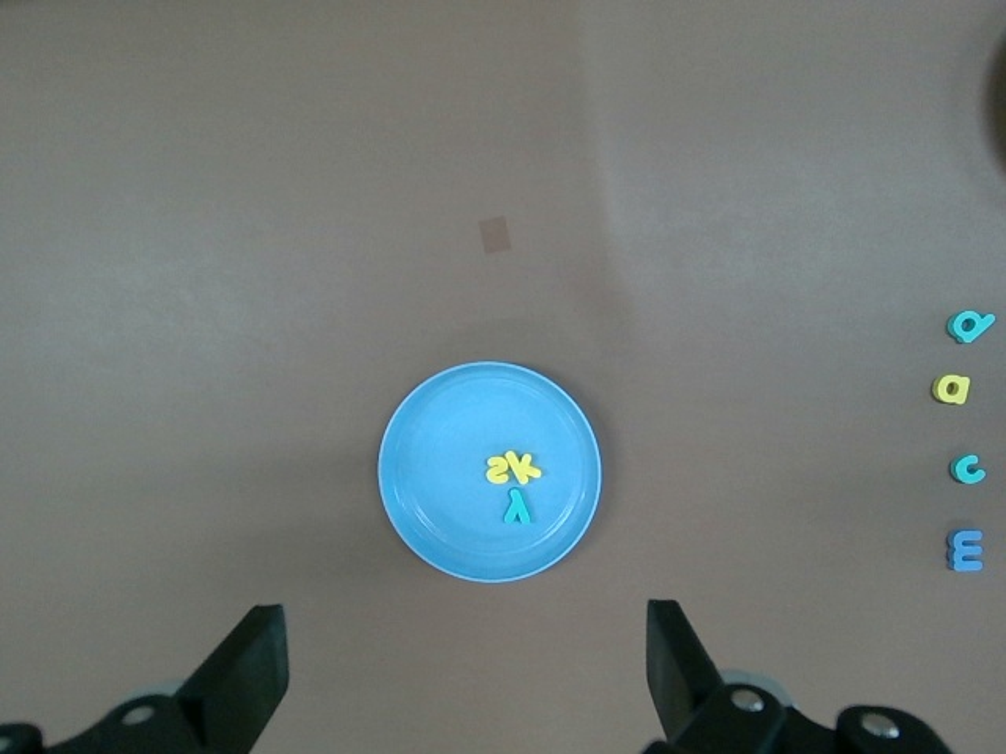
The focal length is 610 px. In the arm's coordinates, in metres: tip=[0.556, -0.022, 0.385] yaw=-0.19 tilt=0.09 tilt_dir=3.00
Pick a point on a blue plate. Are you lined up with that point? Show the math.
Blue plate: at (466, 501)
Spot straight below the gripper: (533, 413)
Offset right in the picture ~ -0.064 m
Offset up in the picture ~ -0.082 m
Picture right, in the arm's axes = (cos(yaw), sin(yaw)) = (cos(-0.19), sin(-0.19)) = (0.982, -0.189)
Picture up, in the arm's axes = (-sin(yaw), cos(yaw)) = (0.189, 0.982)
Move = offset right * picture right + offset up * picture up = -0.064 * (0.982, -0.189) + (-0.082) * (0.189, 0.982) = (-0.078, -0.068) m
Target = tip + move = (0.556, -0.022) + (-0.078, -0.068) = (0.478, -0.090) m
Distance to move = sqrt((-0.078)**2 + (-0.068)**2) = 0.103 m
Lined up (within 0.02 m)? 0.103 >= 0.02, so no
